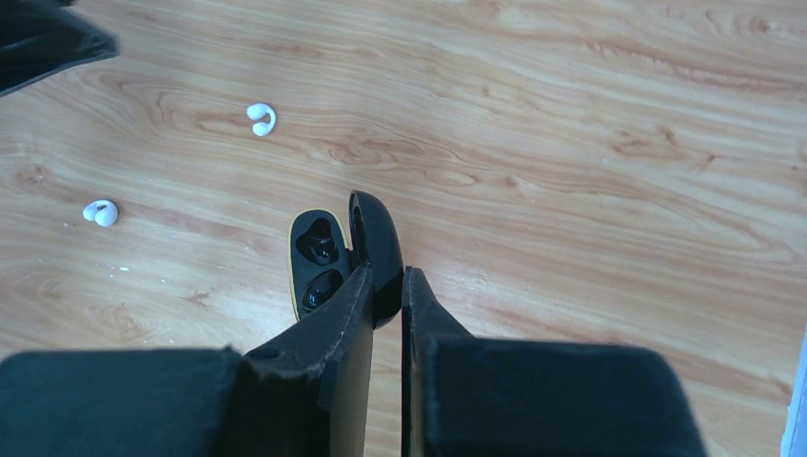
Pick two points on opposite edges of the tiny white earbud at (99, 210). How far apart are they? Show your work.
Actual size: about 2.9 cm
Edge pixels: (87, 205), (116, 218)
Size in pixels = sqrt((116 - 87)^2 + (218 - 205)^2) = 32 px
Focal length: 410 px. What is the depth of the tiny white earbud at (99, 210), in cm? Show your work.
Distance = focal length * actual size / size in pixels = 410 * 2.9 / 32 = 37.2 cm
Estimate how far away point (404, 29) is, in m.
0.366
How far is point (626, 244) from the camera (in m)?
0.347
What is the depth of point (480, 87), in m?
0.360
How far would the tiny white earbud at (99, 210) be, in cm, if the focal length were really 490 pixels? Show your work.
Distance = focal length * actual size / size in pixels = 490 * 2.9 / 32 = 44.4 cm
